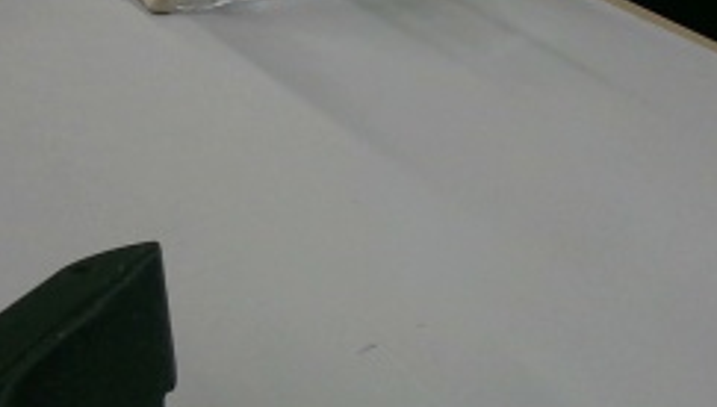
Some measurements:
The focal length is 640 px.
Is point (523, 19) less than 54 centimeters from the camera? yes
